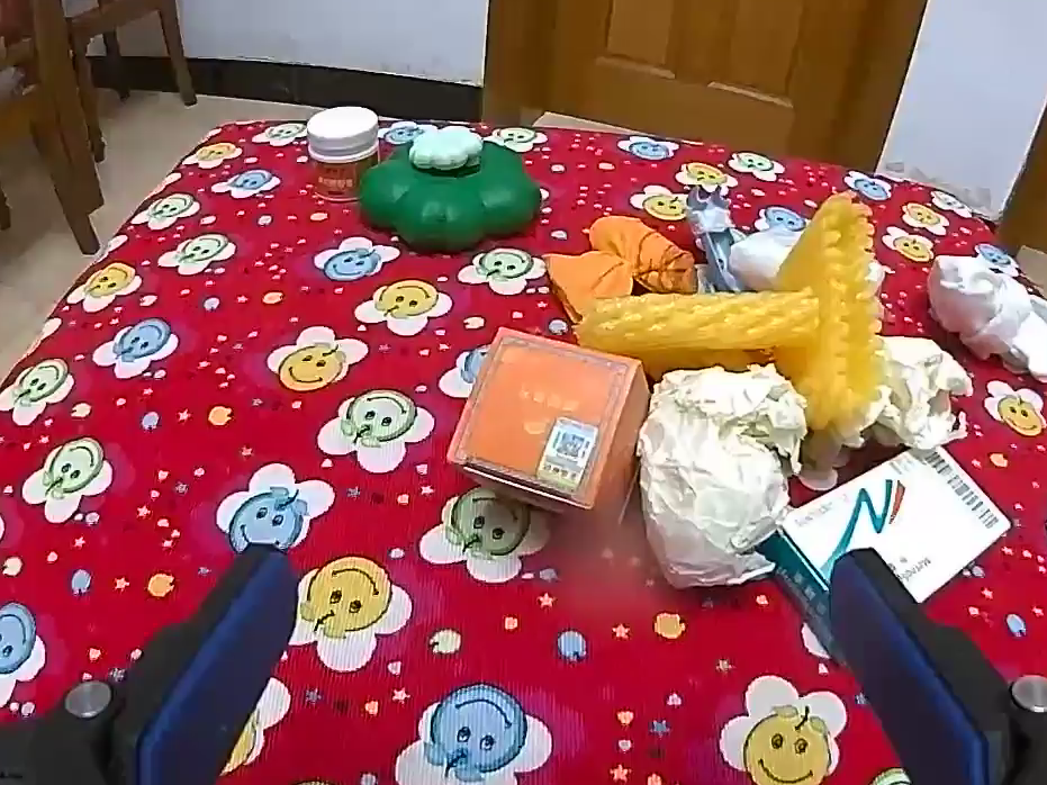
Question: In physical terms, which is narrower: the green flower-shaped container at (450, 196) or the crumpled paper ball?
Answer: crumpled paper ball

Question: To get to the white wad, which way along the depth axis does the orange box at (551, 434) move, closer to the camera or farther from it?
Answer: farther

Question: With respect to the white wad, is the orange box at (551, 434) on the right or the left as seen in the photo?
Answer: left

Question: Which direction on screen, down or up, brings the crumpled paper ball to the small white-lidded jar?
Answer: up

Question: Compared to the white wad, is the crumpled paper ball more to the left or to the right in this photo?
Answer: left

Question: Does sliding the small white-lidded jar across to the crumpled paper ball bring it closer to the camera or take it farther from the camera?
Answer: closer

Question: Which direction, right or left, would a robot push the orange box at (551, 434) to get it to the small white-lidded jar?
Answer: left

